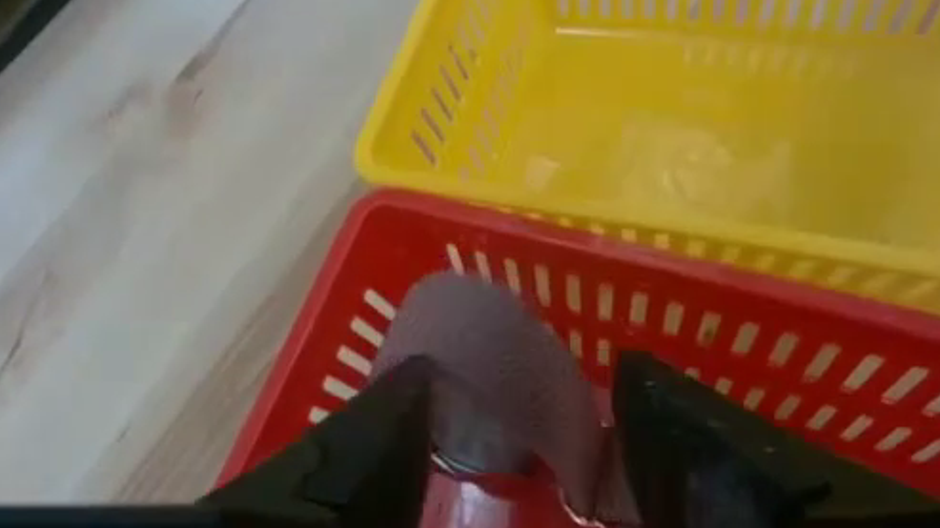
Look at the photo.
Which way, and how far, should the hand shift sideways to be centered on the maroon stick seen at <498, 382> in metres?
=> About 0.005 metres to the left, I think.
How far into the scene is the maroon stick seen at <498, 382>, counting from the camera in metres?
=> Roughly 0.113 metres.
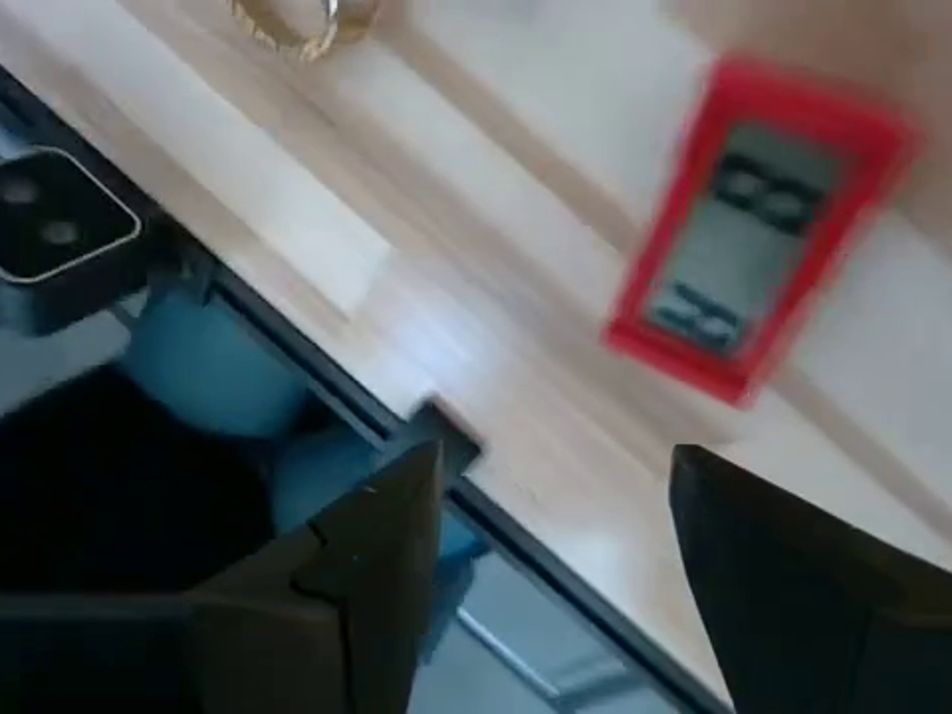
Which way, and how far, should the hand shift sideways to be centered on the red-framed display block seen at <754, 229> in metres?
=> About 0.038 metres to the right, I think.
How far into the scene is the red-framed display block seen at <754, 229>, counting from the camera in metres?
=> Roughly 0.119 metres.
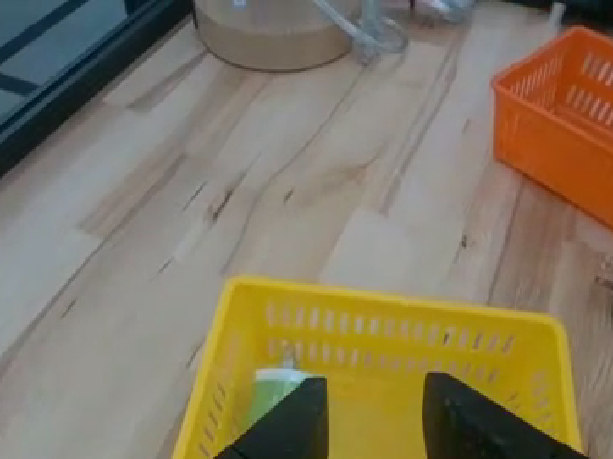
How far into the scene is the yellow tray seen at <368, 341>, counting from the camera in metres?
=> Roughly 0.267 metres.
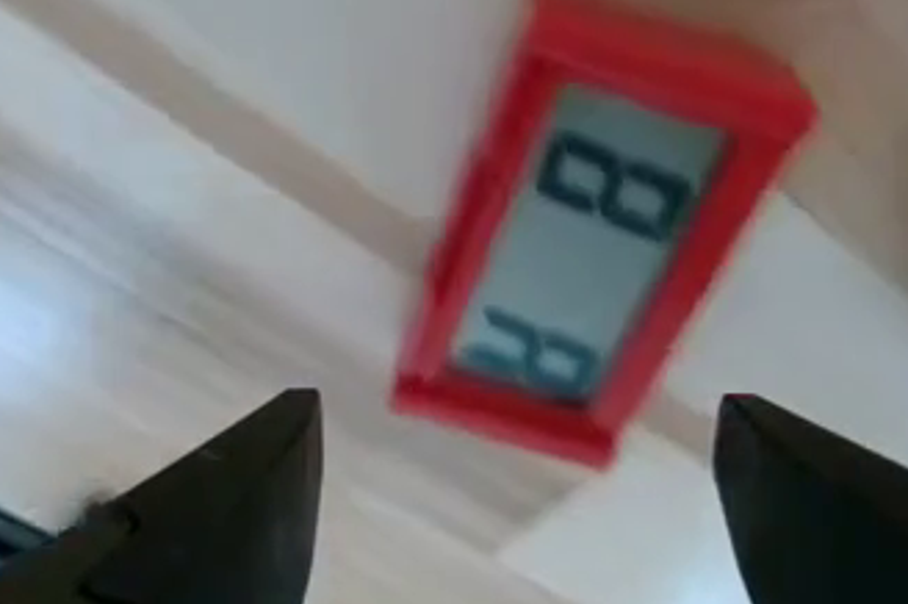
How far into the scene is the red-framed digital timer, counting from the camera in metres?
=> Roughly 0.114 metres.
